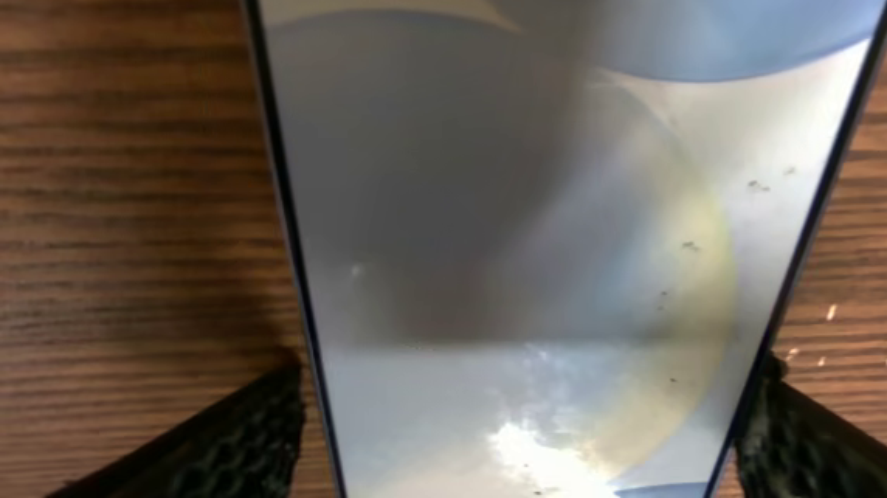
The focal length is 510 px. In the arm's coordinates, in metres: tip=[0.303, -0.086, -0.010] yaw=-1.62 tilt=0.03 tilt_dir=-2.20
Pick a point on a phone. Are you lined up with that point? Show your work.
Phone: at (563, 107)
Going straight down, the gripper lands at: (492, 398)
Error right in the picture ≈ 0.009 m
Error up in the picture ≈ 0.057 m
Picture right, in the arm's axes = (cos(yaw), sin(yaw)) = (cos(-1.62), sin(-1.62)) = (-0.049, -0.999)
Picture up, in the arm's axes = (-sin(yaw), cos(yaw)) = (0.999, -0.049)
Move = error right × picture right + error up × picture up = 0.009 × (-0.049, -0.999) + 0.057 × (0.999, -0.049) = (0.057, -0.012) m
Target = tip + move = (0.303, -0.086) + (0.057, -0.012) = (0.360, -0.098) m
Length of the move = √(0.057² + (-0.012)²) = 0.058 m
Lined up (within 0.02 m)? 0.058 ≥ 0.02, so no
